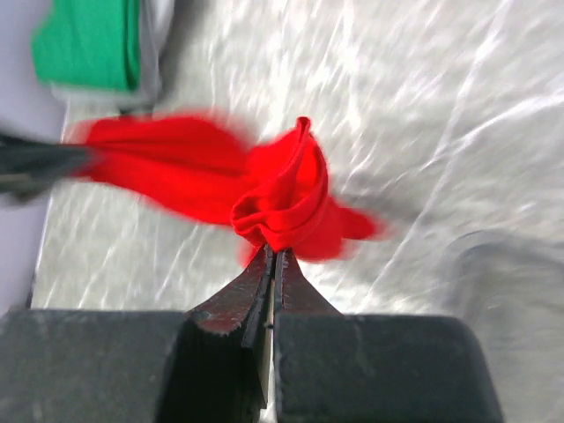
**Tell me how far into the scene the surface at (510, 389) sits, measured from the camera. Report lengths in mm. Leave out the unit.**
388

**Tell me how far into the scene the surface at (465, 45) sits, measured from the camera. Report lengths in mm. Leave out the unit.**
437

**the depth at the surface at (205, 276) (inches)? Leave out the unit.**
21.5

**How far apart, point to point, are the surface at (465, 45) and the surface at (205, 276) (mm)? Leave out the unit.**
487

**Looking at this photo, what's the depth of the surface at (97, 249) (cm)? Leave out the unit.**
63.5

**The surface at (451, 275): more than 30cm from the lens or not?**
Yep.

